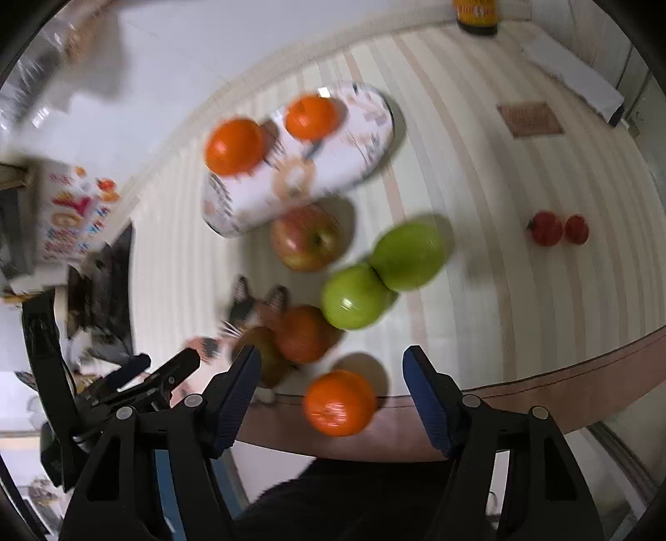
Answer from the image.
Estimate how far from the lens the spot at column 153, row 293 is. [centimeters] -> Approximately 42.7 cm
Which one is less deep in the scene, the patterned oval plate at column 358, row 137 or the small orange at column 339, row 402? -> The small orange
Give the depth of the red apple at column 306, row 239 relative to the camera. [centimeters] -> Approximately 20.9 cm
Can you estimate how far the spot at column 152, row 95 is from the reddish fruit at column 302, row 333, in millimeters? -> Approximately 470 mm
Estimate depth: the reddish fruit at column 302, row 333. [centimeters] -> Approximately 21.5 cm
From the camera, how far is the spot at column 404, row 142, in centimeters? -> Approximately 23.2 cm
